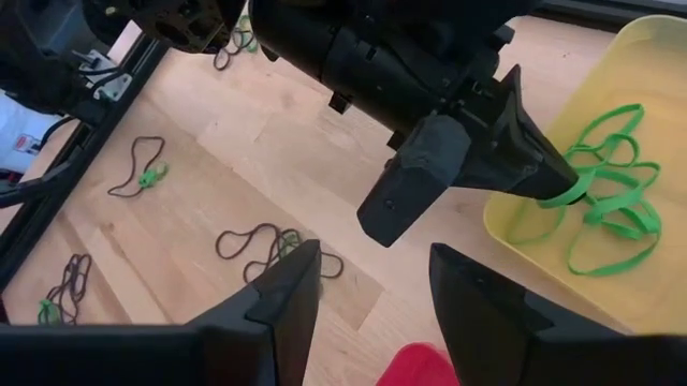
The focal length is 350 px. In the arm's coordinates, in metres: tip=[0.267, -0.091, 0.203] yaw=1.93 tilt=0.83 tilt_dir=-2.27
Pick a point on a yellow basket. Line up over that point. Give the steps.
Yellow basket: at (638, 75)
Spot straight below the gripper: (477, 293)
Offset right in the image ≈ 0.140 m
Offset up in the image ≈ 0.161 m
Image right, in the arm's axes = (cos(yaw), sin(yaw)) = (cos(1.93), sin(1.93)) = (-0.352, 0.936)
Image up, in the arm's axes = (-sin(yaw), cos(yaw)) = (-0.936, -0.352)
Move = offset right × image right + offset up × image up = 0.140 × (-0.352, 0.936) + 0.161 × (-0.936, -0.352) = (-0.200, 0.074) m
Goal = tip + move = (0.267, -0.091) + (-0.200, 0.074) = (0.067, -0.017) m
Length of the move = √((-0.200)² + 0.074²) = 0.213 m
Lined up before moving (within 0.02 m)? 0.213 ≥ 0.02, so no
